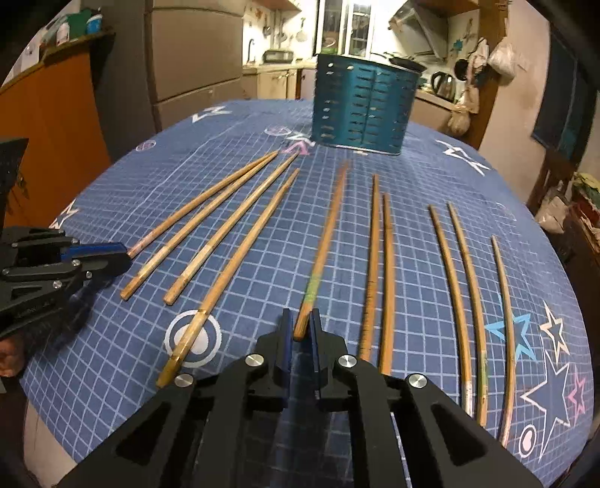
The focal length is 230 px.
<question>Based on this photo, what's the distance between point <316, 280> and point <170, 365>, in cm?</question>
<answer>Approx. 10.3 centimeters</answer>
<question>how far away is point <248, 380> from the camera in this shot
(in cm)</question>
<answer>Approx. 6.9 centimeters</answer>
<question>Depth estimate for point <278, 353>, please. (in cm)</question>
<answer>Approx. 8.4 centimeters</answer>
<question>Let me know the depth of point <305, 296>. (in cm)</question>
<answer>Approx. 14.0 centimeters</answer>
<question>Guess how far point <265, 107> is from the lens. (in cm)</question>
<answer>Approx. 47.9 centimeters</answer>
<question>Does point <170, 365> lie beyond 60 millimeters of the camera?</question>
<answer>Yes</answer>
